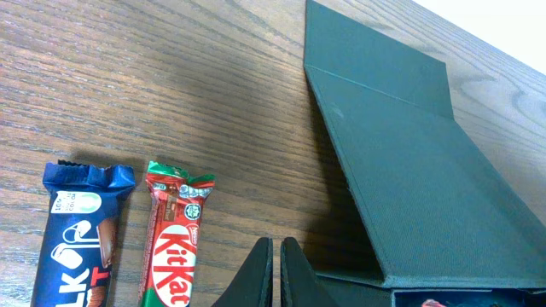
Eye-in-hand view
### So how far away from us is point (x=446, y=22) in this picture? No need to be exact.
15 in

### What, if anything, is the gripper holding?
The gripper does not appear to be holding anything.

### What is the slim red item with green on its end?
It is a KitKat bar in its wrapper.

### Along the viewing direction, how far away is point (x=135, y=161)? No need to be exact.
7 in

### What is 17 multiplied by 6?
102

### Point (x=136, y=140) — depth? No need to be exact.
7 in

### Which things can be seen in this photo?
A red KitKat, a blue wrapped bar, an open dark green box and black gripper fingers are on or above a wooden surface.

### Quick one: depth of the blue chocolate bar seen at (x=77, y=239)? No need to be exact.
5 in

